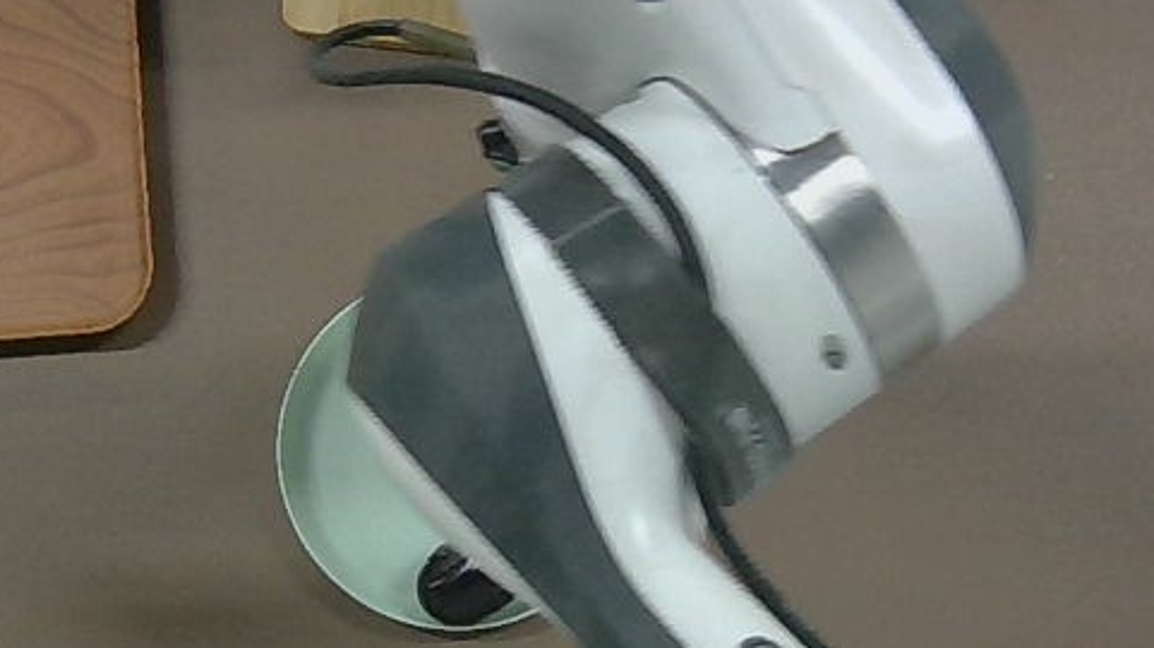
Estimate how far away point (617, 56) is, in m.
0.400
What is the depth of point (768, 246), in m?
0.374
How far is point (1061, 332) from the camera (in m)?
0.854
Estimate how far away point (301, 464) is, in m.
0.844
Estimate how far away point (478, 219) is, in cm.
40.1
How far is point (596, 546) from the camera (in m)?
0.376
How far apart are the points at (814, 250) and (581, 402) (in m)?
0.064
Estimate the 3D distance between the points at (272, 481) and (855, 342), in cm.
51.1
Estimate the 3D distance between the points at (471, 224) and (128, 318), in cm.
49.4
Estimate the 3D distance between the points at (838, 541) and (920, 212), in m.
0.489
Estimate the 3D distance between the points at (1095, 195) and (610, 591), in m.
0.587
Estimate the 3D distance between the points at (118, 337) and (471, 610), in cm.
23.5
